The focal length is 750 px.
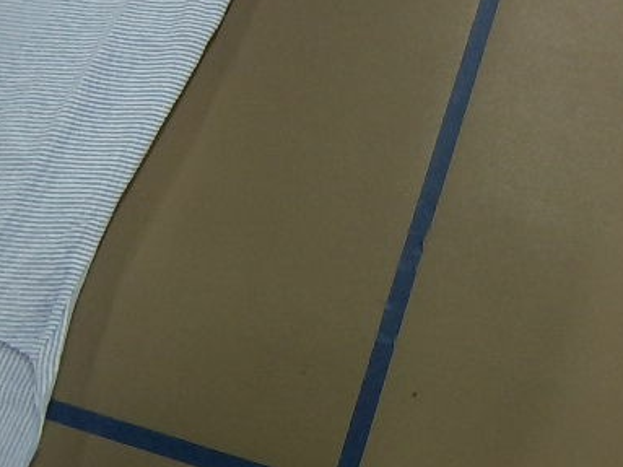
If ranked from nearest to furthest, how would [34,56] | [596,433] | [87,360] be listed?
[596,433], [87,360], [34,56]

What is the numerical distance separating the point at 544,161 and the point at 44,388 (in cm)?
27.0

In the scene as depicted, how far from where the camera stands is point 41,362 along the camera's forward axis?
0.368 metres

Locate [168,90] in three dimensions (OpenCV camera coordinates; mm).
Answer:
(-74, -74, 399)

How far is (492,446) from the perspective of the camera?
0.350 m

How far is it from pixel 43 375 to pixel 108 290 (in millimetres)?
50

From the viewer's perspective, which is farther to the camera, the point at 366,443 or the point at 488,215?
the point at 488,215

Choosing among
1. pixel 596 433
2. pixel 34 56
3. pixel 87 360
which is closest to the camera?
pixel 596 433

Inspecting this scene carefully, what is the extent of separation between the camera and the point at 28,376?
37.0cm

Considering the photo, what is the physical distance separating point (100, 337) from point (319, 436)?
0.118 m

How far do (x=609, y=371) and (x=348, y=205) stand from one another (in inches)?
5.96

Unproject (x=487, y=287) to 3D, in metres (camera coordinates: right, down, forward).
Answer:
(0.087, 0.027, 0.368)

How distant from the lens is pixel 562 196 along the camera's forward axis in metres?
0.376

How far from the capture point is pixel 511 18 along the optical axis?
401mm

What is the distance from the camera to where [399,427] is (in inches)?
13.96

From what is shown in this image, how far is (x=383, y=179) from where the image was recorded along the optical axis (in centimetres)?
38.4

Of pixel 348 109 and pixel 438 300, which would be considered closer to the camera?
pixel 438 300

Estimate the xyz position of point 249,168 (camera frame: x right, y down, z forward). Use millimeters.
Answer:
(-31, -33, 390)

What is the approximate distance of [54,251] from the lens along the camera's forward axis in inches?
15.11

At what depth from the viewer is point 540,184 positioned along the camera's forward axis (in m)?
0.378

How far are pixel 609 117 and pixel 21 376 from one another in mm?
321

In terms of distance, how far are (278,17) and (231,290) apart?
5.89 inches
